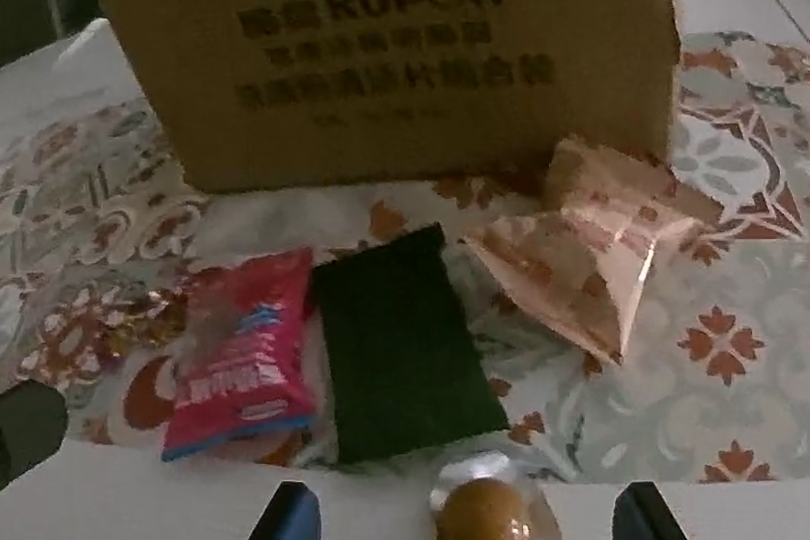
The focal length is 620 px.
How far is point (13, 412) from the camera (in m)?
0.103
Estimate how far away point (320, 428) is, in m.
0.193
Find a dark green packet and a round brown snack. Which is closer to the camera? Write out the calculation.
Dark green packet: at (409, 386), depth ≈ 18.7 cm
Round brown snack: at (482, 524), depth ≈ 15.0 cm
Comparison: 15.0 < 18.7
Answer: round brown snack
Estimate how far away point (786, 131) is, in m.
0.253
